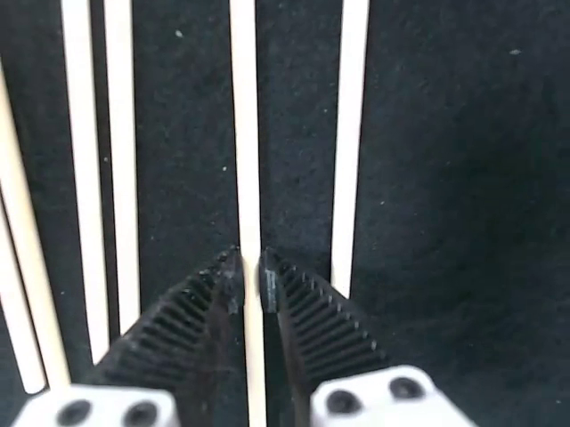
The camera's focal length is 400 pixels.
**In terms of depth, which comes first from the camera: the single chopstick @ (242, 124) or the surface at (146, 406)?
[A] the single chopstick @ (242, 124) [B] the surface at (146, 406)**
B

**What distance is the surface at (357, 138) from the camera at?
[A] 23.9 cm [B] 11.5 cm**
B

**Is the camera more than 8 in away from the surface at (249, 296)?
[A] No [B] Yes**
A

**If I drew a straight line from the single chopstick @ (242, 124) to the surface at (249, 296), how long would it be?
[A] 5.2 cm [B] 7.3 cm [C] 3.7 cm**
A

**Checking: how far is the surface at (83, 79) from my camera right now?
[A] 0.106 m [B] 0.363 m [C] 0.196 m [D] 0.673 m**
A

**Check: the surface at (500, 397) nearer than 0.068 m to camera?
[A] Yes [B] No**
B

